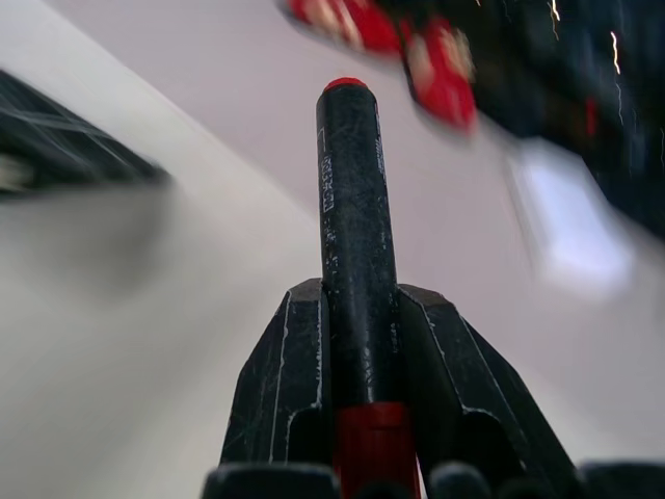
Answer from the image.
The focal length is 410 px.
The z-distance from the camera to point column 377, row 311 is 0.086 m.
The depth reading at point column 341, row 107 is 0.114 m.
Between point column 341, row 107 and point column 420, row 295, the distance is 0.058 m.
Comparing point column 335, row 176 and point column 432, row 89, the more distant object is point column 432, row 89.
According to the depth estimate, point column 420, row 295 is 0.087 m from the camera.
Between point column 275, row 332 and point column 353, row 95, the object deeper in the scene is point column 353, row 95.
